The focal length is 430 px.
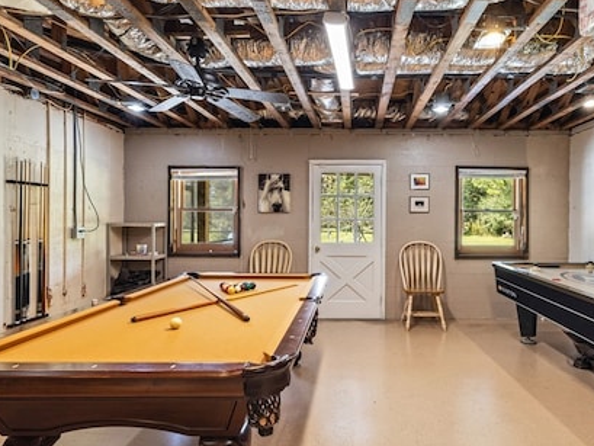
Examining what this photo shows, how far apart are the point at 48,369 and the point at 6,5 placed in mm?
1994

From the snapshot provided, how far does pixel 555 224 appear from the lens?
516 cm

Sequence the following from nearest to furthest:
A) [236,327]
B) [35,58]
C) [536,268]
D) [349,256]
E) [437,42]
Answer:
1. [236,327]
2. [437,42]
3. [35,58]
4. [536,268]
5. [349,256]

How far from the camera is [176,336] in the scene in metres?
2.11

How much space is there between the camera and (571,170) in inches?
201

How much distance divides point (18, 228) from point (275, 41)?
2.90 m

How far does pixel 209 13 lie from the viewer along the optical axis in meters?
2.58

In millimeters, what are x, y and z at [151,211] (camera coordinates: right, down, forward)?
(-1848, -152, 5887)

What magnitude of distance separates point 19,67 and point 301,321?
325 cm

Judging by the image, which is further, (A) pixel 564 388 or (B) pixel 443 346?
(B) pixel 443 346

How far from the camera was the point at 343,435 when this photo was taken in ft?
8.53

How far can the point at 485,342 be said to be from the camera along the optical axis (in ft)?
14.2

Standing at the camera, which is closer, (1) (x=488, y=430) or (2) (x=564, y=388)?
(1) (x=488, y=430)

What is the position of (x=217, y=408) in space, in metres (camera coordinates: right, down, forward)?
(-0.28, 0.68, 1.61)

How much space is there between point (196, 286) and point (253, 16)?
2105 millimetres

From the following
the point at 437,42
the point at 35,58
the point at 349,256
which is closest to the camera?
the point at 437,42

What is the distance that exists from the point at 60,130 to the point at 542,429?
4.98 m

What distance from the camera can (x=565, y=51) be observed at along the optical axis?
8.37ft

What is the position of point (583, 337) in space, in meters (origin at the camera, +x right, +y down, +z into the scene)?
(2.01, 0.81, 2.75)

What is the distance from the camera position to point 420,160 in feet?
17.7

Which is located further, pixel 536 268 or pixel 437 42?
pixel 536 268

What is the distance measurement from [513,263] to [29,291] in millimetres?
4817

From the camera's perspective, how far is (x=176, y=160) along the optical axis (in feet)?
19.2
